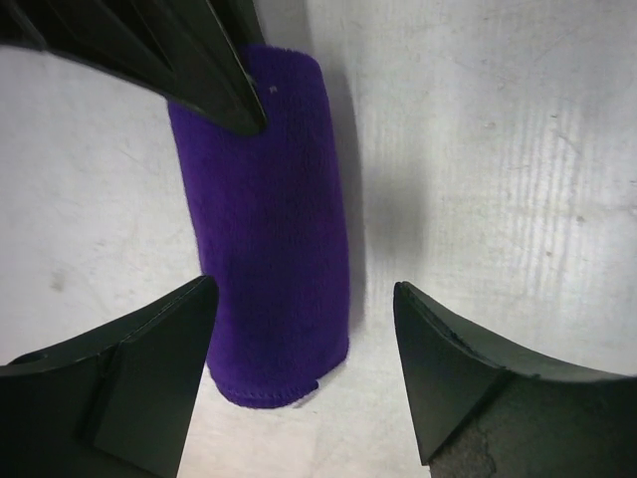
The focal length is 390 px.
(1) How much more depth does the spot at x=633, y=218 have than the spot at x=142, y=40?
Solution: Something like 0.037 m.
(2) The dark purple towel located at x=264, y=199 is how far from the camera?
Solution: Estimated at 0.161 m.
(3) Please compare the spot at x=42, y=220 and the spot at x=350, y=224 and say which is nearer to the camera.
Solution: I'd say the spot at x=350, y=224.
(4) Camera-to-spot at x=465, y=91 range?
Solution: Its depth is about 0.183 m.
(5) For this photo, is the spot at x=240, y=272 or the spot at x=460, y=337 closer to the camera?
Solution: That would be the spot at x=460, y=337.
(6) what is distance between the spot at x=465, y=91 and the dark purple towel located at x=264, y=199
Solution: They're about 0.108 m apart.
